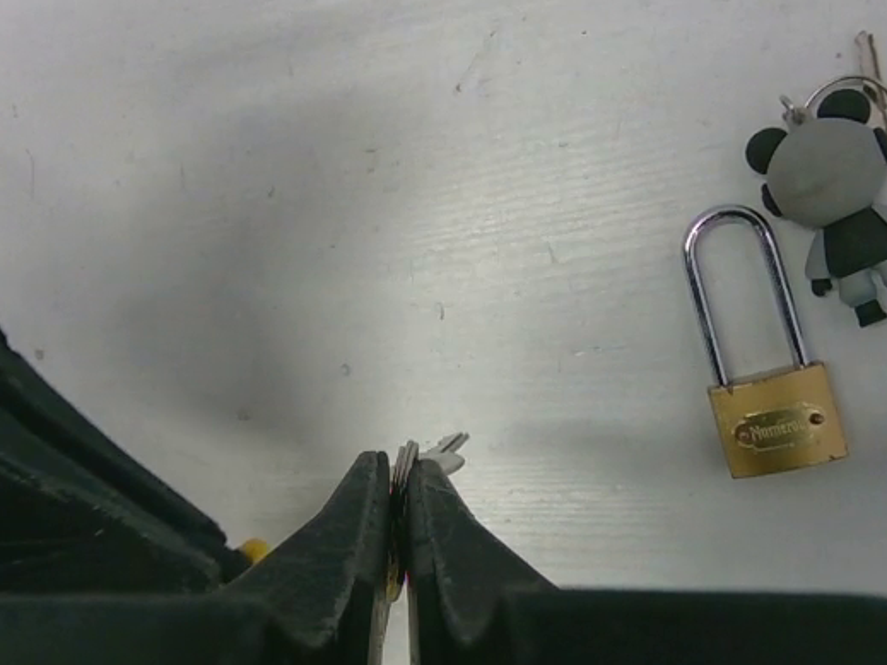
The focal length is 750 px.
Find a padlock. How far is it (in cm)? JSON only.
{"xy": [776, 414], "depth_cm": 19.8}
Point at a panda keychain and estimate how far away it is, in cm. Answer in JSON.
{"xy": [822, 161], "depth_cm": 18.3}
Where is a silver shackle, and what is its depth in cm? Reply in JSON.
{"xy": [722, 216], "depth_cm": 20.4}
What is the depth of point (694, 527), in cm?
22.0
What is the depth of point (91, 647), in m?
0.03
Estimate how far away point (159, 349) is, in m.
0.27
